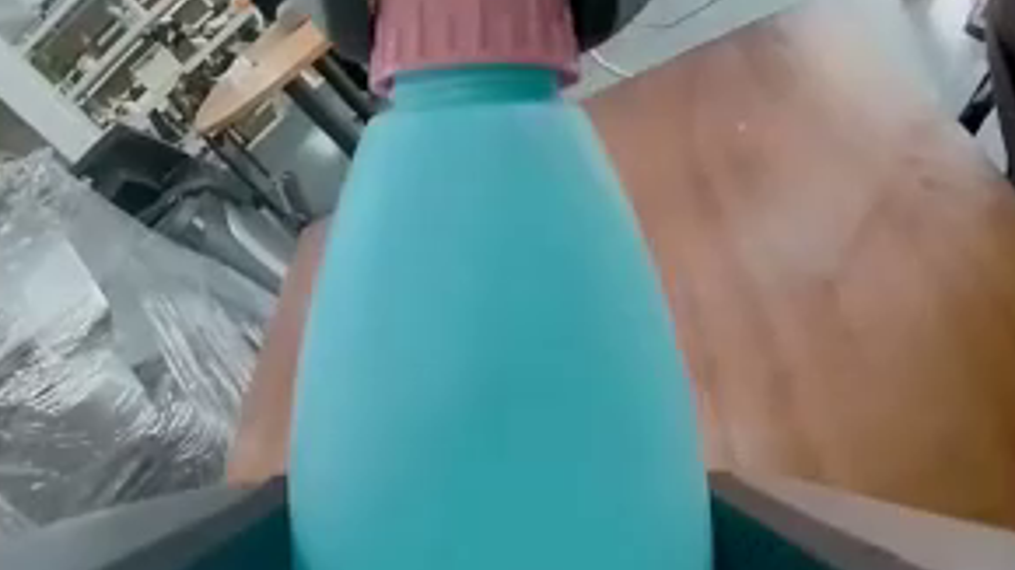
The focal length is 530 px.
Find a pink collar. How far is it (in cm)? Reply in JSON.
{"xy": [474, 19], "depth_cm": 6.5}
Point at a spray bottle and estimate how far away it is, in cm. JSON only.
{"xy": [502, 463], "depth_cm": 5.7}
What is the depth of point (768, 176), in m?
0.311
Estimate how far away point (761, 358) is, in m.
0.245
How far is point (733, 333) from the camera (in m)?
0.262
